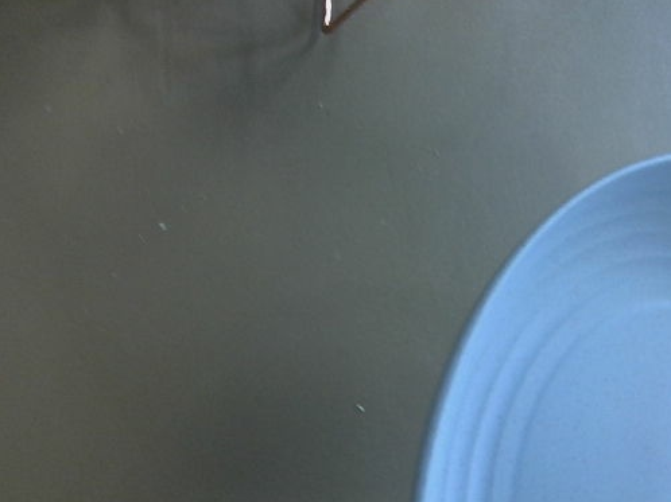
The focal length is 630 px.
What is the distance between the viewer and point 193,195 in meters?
0.253

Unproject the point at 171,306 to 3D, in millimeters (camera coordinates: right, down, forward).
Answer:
(-64, 22, 252)

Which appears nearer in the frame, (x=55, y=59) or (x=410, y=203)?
(x=55, y=59)

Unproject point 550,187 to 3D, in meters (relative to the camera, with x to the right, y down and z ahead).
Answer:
(0.108, -0.032, 0.310)

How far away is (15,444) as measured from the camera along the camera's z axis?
0.236 m

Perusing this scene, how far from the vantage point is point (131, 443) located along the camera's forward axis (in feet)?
0.820

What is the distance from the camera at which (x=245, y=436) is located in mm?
265

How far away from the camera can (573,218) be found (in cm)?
18.3

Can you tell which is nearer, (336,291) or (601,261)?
(601,261)

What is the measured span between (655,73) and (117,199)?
0.932ft

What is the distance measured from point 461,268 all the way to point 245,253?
10.3cm

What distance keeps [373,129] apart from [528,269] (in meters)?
0.121

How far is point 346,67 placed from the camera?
0.273m

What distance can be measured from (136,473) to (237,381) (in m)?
0.051

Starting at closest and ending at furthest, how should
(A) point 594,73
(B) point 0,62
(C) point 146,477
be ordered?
(B) point 0,62, (C) point 146,477, (A) point 594,73

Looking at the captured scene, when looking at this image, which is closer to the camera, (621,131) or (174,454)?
(174,454)

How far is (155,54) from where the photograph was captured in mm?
246

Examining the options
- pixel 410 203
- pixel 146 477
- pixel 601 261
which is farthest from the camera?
pixel 410 203

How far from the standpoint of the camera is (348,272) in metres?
0.277

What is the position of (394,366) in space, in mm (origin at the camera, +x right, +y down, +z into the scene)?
(27, 53, 286)

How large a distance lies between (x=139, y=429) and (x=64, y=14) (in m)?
0.161

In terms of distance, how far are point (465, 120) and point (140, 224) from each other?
0.154 m

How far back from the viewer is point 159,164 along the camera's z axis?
0.248 m
